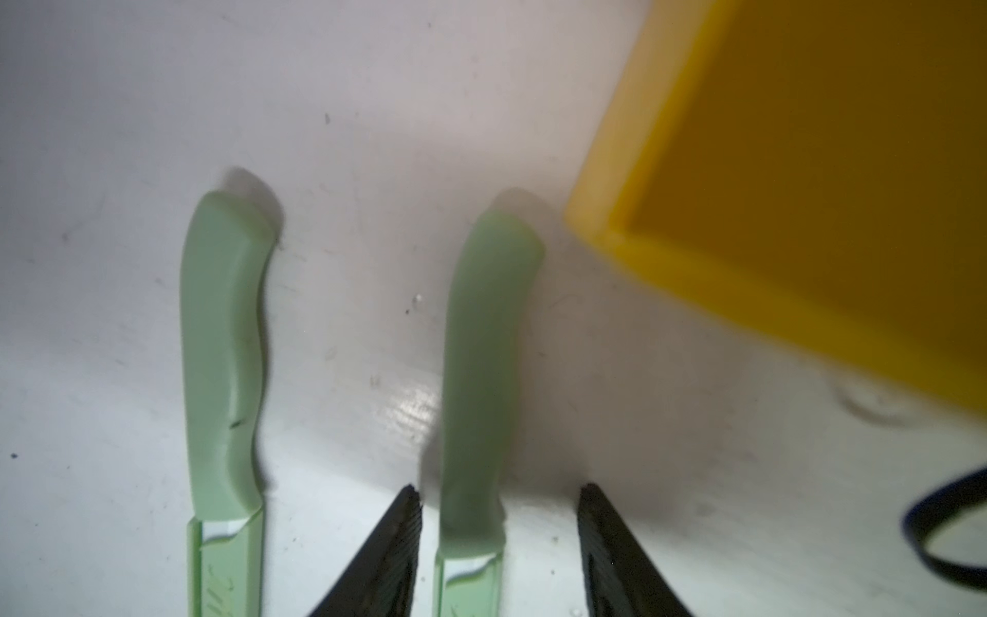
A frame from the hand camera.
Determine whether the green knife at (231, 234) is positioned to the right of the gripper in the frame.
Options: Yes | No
No
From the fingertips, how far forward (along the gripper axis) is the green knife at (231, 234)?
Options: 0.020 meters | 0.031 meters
0.020 meters
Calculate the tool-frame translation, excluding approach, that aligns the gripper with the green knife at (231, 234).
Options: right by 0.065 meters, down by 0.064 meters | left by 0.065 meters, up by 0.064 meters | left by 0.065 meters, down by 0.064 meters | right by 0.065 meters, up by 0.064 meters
left by 0.065 meters, up by 0.064 meters
